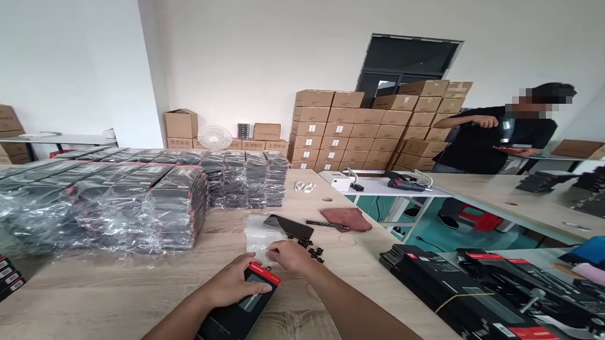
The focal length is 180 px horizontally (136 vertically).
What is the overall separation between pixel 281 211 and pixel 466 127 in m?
1.776

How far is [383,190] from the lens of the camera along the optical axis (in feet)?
4.083

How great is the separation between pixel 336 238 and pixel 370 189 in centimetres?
65.9

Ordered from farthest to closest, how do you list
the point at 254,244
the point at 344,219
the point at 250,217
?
the point at 344,219
the point at 250,217
the point at 254,244

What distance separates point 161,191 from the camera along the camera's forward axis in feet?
1.093

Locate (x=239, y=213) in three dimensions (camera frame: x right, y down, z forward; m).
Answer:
(-0.241, 0.224, 0.664)

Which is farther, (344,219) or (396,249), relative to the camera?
(344,219)

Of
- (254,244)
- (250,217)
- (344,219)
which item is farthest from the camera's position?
(344,219)

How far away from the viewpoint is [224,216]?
2.070 feet

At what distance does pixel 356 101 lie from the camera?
2.417 m

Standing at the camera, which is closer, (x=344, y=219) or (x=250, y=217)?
(x=250, y=217)

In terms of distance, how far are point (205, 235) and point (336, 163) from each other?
2.463 meters

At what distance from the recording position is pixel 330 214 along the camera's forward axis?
76.6 cm

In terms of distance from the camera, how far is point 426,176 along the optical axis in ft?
4.746

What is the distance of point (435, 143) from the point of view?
2819 millimetres

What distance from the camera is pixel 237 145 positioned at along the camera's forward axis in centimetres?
223.7

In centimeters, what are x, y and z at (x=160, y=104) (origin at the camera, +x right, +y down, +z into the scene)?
(-159.8, -99.5, 176.1)

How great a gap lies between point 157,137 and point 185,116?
0.475 metres

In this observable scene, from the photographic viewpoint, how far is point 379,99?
295.2cm

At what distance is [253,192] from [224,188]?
113mm

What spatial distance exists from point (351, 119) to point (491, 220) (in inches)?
80.53

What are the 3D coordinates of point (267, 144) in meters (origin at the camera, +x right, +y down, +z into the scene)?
(-0.477, -0.460, 2.445)

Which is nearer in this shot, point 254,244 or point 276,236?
point 254,244
